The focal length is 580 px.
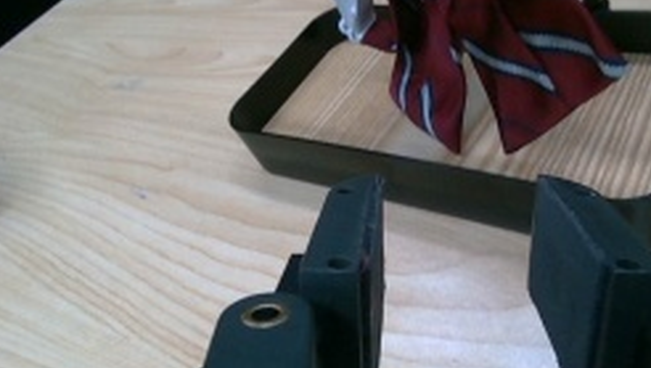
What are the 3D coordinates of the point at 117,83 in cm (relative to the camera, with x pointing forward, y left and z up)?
(42.9, 14.2, 7.0)

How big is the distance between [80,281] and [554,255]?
0.838ft

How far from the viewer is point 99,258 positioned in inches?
11.75

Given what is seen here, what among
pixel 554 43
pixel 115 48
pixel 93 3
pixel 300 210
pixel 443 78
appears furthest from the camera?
pixel 93 3

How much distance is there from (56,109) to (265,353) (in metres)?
0.421

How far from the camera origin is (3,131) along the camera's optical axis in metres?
0.451

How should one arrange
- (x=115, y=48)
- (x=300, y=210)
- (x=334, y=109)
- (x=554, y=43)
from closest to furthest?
1. (x=554, y=43)
2. (x=300, y=210)
3. (x=334, y=109)
4. (x=115, y=48)

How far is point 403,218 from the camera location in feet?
0.763

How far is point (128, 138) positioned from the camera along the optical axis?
14.58 inches

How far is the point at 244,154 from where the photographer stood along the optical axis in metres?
0.309

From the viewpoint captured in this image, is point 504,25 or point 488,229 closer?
point 504,25

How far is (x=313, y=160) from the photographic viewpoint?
25.1 centimetres

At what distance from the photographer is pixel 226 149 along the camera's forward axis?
31.9cm

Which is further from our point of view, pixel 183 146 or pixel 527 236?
pixel 183 146

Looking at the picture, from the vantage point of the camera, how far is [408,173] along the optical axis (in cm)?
21.6

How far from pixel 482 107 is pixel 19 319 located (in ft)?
0.777

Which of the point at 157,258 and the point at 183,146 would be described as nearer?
the point at 157,258

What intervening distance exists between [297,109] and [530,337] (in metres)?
0.169

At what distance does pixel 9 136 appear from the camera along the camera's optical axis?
1.444 feet

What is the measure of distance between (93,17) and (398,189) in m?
0.414

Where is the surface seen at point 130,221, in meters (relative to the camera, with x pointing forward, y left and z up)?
(0.310, 0.097, -0.019)

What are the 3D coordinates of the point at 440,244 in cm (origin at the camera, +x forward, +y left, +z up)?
(21.6, -4.4, -2.3)

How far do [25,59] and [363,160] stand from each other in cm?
41.6
